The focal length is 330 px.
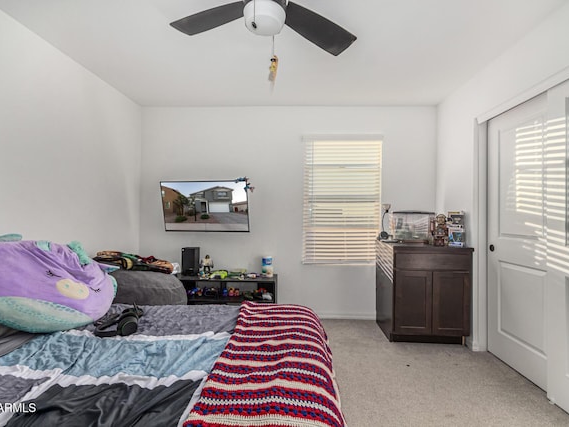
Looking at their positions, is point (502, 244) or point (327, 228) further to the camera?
point (327, 228)

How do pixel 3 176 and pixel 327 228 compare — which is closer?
pixel 3 176

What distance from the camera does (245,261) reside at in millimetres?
4048

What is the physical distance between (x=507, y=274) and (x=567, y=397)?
0.96 m

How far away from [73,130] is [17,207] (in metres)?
0.87

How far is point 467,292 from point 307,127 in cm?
250

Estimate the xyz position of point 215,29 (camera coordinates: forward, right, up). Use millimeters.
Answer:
(2391, -505, 1346)

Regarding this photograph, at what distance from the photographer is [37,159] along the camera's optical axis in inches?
98.2

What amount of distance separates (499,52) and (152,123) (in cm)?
372

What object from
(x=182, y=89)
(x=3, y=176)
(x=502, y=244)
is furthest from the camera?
(x=182, y=89)

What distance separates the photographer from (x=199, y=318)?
193cm

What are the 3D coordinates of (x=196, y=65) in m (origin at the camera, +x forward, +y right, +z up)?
(2.95, -0.79, 1.34)

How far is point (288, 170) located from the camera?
4043 mm

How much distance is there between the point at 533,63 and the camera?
7.68 feet

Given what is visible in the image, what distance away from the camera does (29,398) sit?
1.09 meters

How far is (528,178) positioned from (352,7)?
6.02 ft

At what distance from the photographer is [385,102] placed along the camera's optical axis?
387 centimetres

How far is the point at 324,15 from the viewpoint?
218 cm

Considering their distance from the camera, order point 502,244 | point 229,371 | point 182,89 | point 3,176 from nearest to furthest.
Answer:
point 229,371
point 3,176
point 502,244
point 182,89

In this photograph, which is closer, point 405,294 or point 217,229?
point 405,294

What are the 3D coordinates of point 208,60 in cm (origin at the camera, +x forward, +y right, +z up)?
(286, -66, 134)

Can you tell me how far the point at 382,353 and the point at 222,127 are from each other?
3082mm

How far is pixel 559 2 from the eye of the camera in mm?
2032
